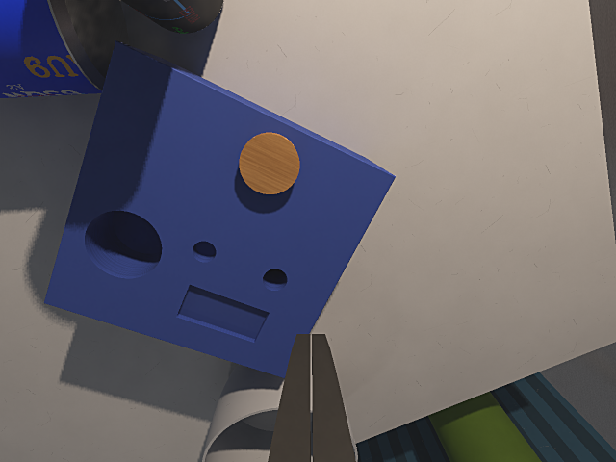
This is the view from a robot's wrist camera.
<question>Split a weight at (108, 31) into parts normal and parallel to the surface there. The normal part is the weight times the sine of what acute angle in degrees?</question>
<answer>0 deg.</answer>
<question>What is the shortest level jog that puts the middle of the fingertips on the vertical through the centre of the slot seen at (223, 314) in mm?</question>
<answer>53 mm.</answer>
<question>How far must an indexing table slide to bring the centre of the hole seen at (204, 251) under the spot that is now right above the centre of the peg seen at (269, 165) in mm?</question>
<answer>61 mm.</answer>
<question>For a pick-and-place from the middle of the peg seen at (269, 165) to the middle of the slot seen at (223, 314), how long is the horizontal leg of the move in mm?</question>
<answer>94 mm.</answer>
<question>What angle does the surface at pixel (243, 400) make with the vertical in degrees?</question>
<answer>2 deg.</answer>
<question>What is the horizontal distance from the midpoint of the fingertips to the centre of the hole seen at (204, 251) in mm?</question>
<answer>54 mm.</answer>
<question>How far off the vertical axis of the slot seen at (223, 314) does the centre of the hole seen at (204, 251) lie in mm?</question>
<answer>41 mm.</answer>
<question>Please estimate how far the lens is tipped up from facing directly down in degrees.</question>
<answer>21 deg.</answer>
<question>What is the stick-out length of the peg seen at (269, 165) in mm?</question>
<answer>8 mm.</answer>
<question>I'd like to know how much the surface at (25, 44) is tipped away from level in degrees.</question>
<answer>27 deg.</answer>
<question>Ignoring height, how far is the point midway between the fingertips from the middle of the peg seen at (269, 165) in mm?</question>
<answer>64 mm.</answer>
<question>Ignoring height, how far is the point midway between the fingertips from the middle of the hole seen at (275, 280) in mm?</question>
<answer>15 mm.</answer>
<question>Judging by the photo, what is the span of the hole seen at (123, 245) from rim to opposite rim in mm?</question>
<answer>39 mm.</answer>
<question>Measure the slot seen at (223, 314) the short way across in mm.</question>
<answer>23 mm.</answer>
